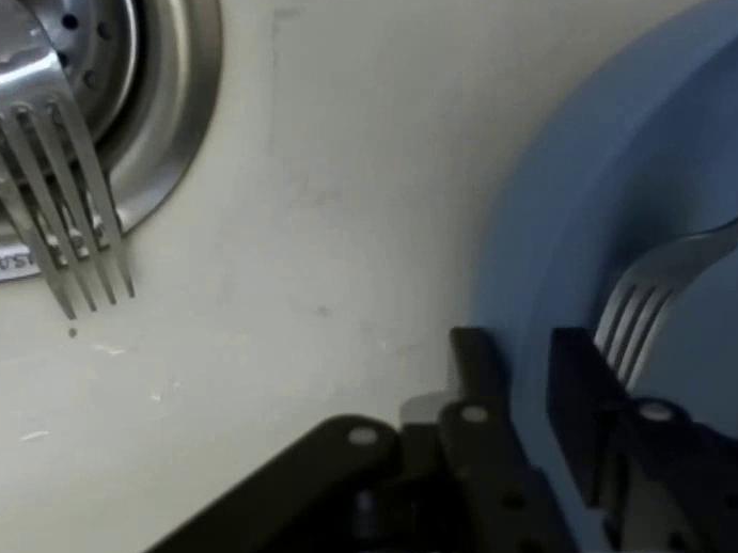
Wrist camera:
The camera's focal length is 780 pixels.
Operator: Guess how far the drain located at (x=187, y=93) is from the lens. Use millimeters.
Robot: 188
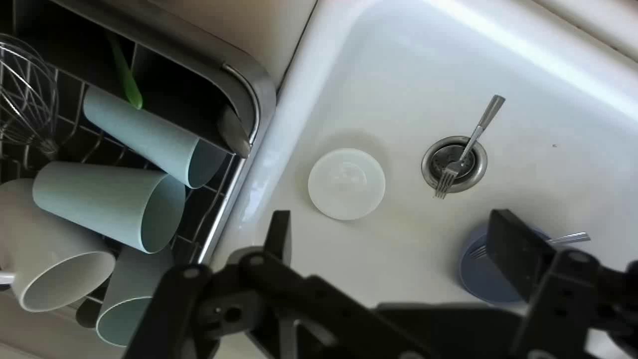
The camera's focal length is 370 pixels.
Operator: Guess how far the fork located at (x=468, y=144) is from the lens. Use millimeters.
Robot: 640
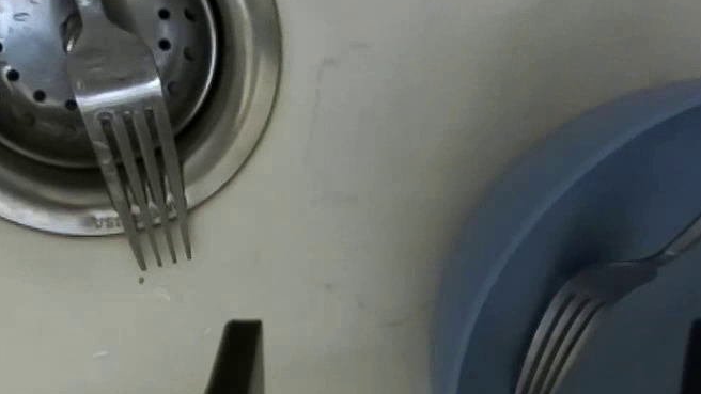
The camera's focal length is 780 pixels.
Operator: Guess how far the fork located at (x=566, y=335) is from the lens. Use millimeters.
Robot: 281
